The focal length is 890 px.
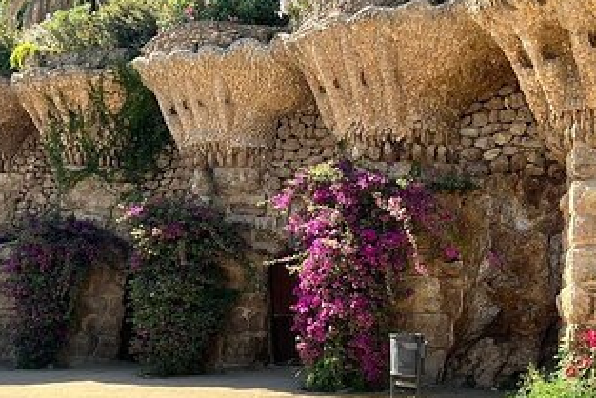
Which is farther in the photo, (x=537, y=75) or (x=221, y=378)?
(x=221, y=378)

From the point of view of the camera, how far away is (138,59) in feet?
53.2

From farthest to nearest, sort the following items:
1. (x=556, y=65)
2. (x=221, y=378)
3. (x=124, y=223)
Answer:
(x=124, y=223), (x=221, y=378), (x=556, y=65)

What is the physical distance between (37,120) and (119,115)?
7.10ft

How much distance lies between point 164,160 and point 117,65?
213 centimetres

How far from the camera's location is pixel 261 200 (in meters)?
16.1

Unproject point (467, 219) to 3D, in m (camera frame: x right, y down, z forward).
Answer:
(2.44, 0.29, 13.43)

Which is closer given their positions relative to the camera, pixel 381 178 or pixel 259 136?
pixel 381 178

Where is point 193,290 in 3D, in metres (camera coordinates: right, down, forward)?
(-1.71, 1.48, 14.50)

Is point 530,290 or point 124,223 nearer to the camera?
point 530,290

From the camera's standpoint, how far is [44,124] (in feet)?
59.8

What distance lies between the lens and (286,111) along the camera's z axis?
16.3 metres

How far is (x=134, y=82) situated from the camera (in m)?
17.3

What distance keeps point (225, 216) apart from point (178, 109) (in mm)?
2209

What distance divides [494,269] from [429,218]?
141cm

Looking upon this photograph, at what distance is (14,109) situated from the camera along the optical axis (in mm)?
19304

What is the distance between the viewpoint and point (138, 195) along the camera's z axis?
55.9 ft

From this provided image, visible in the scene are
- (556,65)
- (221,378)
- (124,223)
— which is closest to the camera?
(556,65)

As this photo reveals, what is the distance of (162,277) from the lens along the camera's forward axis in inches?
573

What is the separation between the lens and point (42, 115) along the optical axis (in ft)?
59.6

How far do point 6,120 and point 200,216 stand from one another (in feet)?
22.9

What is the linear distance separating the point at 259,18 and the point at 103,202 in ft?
16.2

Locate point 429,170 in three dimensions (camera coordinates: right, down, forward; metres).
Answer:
(1.97, -0.44, 13.94)
